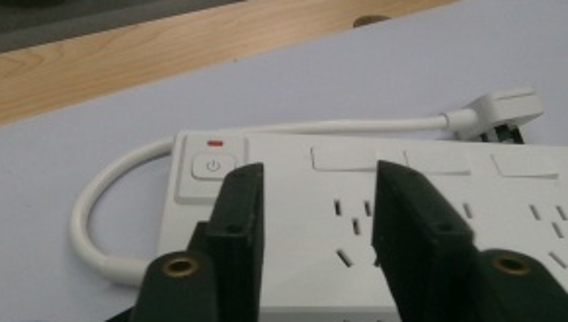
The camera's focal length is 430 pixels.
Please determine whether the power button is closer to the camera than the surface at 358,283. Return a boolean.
False
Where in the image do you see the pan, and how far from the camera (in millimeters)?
Not in view
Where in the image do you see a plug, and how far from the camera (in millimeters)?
504,108, 219 mm
